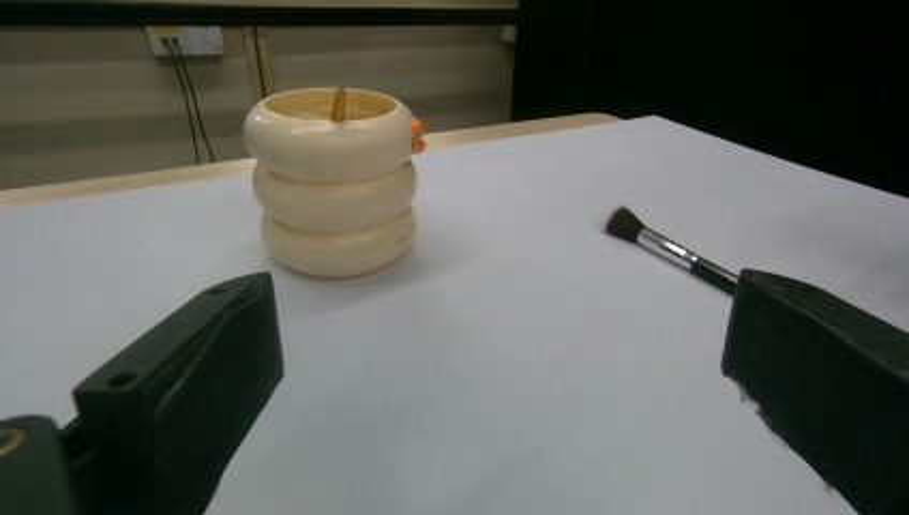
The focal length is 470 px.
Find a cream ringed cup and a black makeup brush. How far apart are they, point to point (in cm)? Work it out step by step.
Cream ringed cup: at (331, 183), depth: about 26.2 cm
Black makeup brush: at (672, 249), depth: about 33.9 cm
Difference in the image plane: about 23.1 cm
Depth difference = 33.9 - 26.2 = 7.7 cm
Total distance = sqrt(difference in the image plane^2 + depth difference^2) = sqrt(23.1^2 + 7.7^2) = 24.3 cm
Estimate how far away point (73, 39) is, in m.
1.110
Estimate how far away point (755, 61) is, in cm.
103.5
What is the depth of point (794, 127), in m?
0.990
